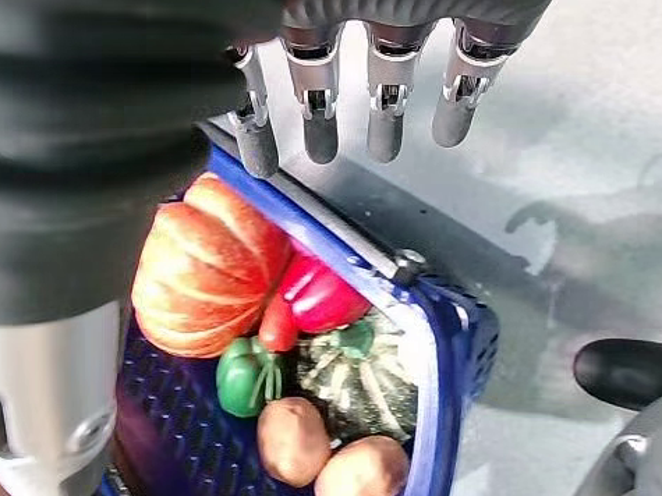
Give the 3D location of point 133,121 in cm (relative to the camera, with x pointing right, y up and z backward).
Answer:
(-2.2, 1.4, -5.2)

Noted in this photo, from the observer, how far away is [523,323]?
57.5cm

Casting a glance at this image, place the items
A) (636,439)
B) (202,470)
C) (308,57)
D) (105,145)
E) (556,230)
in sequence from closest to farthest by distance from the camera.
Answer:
(105,145)
(308,57)
(636,439)
(202,470)
(556,230)

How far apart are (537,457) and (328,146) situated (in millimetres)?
559

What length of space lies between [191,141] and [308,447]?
43.9 cm

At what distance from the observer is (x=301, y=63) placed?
143 millimetres

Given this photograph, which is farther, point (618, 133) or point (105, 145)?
point (618, 133)

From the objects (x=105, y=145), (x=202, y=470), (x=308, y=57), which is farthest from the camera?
(x=202, y=470)

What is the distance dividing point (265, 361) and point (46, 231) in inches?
18.08

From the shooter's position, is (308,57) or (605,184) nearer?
(308,57)

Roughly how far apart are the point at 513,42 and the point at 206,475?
0.449 meters

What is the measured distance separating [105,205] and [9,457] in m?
0.046

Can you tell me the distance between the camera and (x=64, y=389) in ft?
0.215

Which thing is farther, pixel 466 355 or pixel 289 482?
pixel 289 482

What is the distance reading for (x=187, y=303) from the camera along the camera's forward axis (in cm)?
45.5

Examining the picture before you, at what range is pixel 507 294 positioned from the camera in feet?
1.924

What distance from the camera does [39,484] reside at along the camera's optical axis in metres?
0.074

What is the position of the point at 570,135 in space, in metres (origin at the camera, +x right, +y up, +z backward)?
(0.304, 0.142, -0.556)

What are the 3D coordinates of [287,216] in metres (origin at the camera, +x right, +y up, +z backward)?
(-0.030, 0.022, -0.304)

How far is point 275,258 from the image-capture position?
19.37 inches

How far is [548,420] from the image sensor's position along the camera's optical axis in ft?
1.820

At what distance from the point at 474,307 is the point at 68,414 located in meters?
0.237

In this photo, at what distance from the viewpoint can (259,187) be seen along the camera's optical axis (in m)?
0.317
